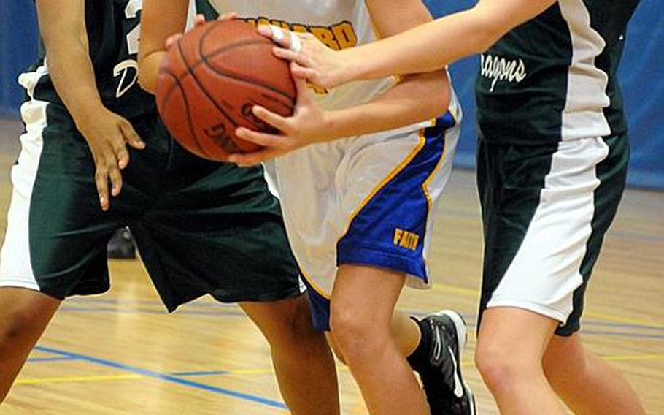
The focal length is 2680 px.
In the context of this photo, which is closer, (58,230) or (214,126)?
(214,126)

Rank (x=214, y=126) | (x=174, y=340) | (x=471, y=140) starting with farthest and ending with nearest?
(x=471, y=140) → (x=174, y=340) → (x=214, y=126)

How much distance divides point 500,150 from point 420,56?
0.97 meters

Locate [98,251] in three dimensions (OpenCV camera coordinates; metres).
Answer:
(-0.59, 0.11, 6.76)

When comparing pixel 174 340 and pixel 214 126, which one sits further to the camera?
pixel 174 340

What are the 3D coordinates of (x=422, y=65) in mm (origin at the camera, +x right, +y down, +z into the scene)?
(175, -276, 5204)

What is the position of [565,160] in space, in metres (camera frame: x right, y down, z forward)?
(0.51, -0.10, 5.85)

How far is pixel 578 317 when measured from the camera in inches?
235

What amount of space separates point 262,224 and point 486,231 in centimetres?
104

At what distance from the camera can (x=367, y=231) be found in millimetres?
5918

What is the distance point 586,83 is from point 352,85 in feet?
1.78

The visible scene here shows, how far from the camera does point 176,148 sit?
6838 millimetres

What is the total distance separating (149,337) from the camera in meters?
9.81

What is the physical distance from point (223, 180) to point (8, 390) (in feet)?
2.67

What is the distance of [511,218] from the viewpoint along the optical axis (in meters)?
5.89

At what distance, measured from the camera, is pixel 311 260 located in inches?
251

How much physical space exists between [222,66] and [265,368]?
4306 mm

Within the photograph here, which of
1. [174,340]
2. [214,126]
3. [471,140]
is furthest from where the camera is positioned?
[471,140]

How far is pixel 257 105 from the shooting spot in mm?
4831

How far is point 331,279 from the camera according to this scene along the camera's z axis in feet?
20.8

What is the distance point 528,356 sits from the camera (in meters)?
5.53

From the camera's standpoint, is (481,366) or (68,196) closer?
(481,366)

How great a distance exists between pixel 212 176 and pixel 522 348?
5.32 ft
